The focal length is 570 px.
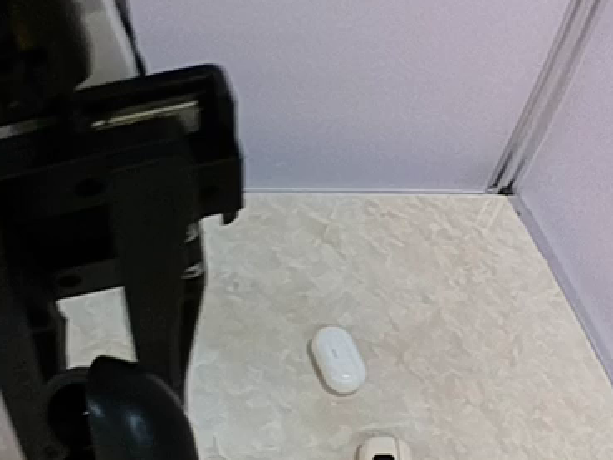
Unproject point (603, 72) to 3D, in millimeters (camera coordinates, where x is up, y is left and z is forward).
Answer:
(192, -372, 621)

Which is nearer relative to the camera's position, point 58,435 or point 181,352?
point 58,435

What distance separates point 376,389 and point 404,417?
0.037 m

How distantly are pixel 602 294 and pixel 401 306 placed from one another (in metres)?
0.275

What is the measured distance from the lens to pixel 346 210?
67.7 cm

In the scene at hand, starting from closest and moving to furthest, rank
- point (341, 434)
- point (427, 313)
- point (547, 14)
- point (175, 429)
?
point (175, 429), point (341, 434), point (427, 313), point (547, 14)

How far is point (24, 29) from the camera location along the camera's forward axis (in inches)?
3.23

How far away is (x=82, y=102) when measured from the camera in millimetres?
137

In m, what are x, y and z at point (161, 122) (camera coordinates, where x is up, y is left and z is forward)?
(0.027, 0.035, 0.135)

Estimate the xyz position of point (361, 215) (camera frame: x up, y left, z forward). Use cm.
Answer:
(1.8, -6.5, 67.3)

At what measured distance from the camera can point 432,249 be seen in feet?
2.158

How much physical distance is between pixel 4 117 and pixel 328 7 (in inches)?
19.55

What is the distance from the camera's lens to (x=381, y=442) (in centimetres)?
44.3

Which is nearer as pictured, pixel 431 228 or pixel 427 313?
pixel 427 313

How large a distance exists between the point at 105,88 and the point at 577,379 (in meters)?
0.584

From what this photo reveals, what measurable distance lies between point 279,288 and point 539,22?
0.462m

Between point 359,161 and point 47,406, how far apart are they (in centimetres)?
66.0

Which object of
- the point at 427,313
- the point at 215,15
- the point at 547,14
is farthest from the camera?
the point at 547,14

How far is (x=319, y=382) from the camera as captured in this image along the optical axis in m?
0.497

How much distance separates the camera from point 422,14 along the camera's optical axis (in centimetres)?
60.5

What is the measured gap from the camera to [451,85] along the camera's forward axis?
687 millimetres

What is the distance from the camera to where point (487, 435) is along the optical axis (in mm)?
492
